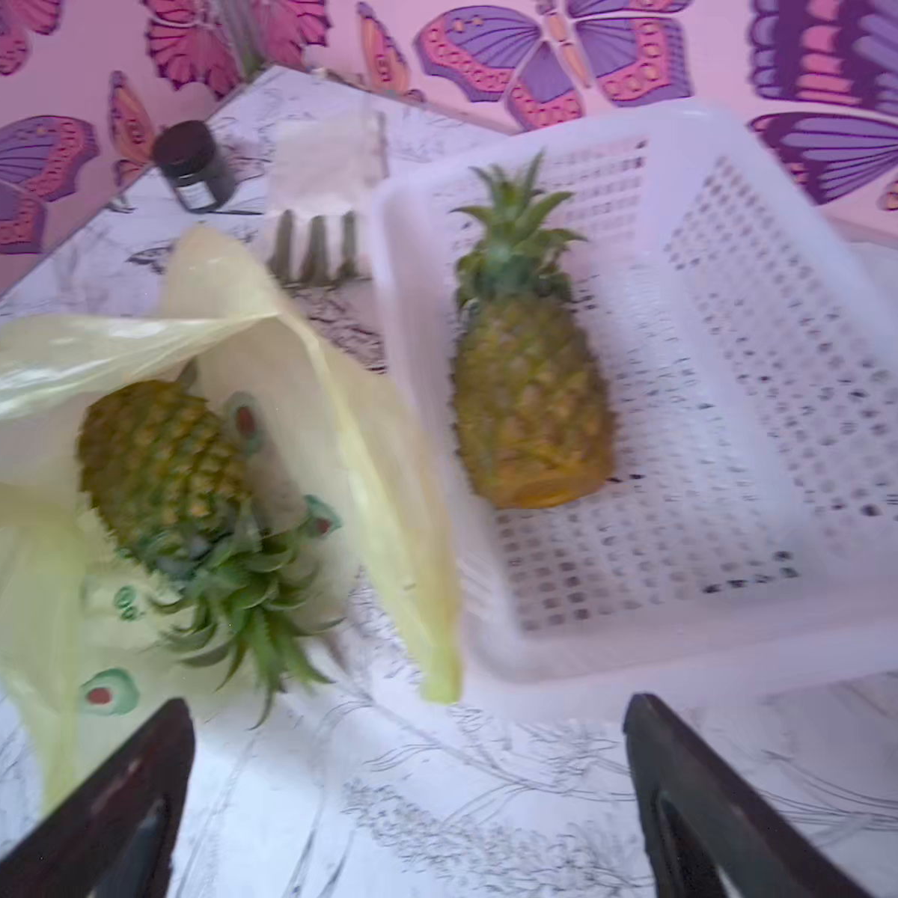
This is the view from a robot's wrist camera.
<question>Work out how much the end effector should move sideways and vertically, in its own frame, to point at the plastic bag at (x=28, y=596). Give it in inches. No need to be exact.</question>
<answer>To line the gripper up with the plastic bag at (x=28, y=596) in its own frame, it should move 8 in to the left and 4 in down.</answer>
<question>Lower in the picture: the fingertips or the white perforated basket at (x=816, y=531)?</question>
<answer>The fingertips are lower in the picture.</answer>
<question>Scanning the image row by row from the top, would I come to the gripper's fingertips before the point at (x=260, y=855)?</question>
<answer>Yes.</answer>
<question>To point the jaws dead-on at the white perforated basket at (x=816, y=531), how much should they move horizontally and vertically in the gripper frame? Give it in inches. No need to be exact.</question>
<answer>It's 10 in to the right and 4 in down.</answer>
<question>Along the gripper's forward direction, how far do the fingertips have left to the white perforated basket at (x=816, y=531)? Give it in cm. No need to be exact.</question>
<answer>Roughly 20 cm.</answer>
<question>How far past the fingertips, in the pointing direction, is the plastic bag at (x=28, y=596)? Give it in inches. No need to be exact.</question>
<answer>I'd say 5 in.</answer>
